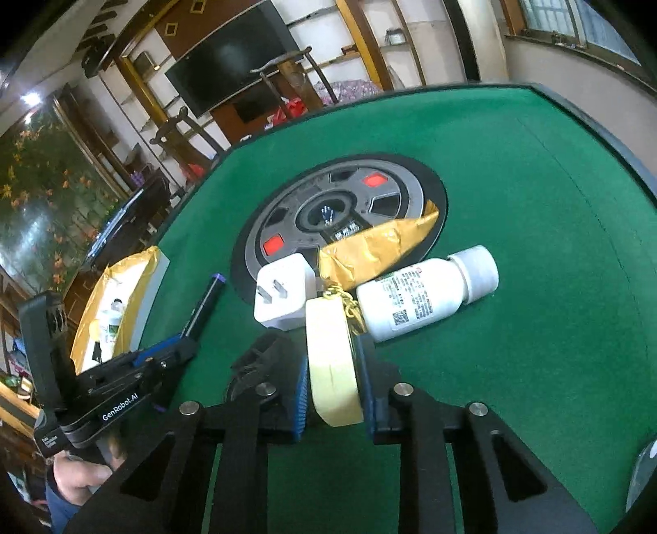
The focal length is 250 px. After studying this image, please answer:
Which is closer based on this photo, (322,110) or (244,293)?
(244,293)

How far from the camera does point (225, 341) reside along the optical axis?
196 millimetres

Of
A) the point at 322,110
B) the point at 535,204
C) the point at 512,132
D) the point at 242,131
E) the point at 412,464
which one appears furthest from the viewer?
the point at 242,131

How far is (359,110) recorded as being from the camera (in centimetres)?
43.0

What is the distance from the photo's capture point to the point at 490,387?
103mm

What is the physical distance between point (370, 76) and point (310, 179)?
186.4cm

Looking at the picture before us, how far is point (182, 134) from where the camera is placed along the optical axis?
86.4 centimetres

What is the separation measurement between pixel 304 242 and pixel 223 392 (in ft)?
0.480

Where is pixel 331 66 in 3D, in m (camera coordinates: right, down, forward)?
(0.022, -1.680, 1.488)

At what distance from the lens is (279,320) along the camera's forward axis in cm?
15.9

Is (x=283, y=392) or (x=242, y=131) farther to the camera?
(x=242, y=131)

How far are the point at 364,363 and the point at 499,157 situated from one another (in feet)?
0.841

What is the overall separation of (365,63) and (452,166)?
1.896 m

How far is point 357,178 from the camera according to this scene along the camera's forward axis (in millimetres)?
262

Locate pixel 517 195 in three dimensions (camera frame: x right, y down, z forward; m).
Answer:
(0.162, -0.072, 0.165)

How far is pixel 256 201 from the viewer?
330 mm

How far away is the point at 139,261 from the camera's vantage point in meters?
0.328

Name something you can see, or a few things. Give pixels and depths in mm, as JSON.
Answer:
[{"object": "gold wrapper", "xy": [378, 250], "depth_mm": 158}, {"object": "yellow-edged tray", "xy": [132, 300], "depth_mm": 250}, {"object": "white plug adapter", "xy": [283, 298], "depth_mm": 161}, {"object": "white bottle", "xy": [427, 293], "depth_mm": 120}]
